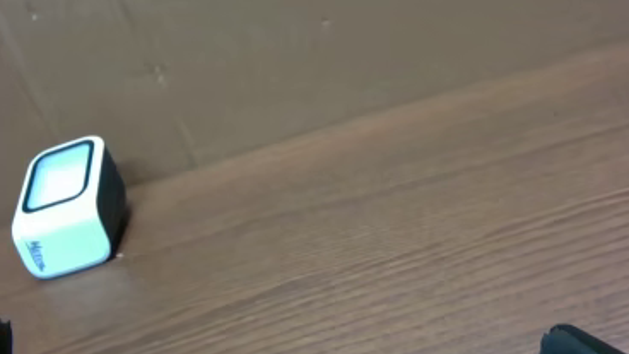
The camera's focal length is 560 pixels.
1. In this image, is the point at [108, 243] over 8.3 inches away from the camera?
yes
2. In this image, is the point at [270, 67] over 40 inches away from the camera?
no
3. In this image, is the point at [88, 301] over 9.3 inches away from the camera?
yes
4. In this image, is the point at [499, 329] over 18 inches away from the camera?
no
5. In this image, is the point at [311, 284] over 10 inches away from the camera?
yes
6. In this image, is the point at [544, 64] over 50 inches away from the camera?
no
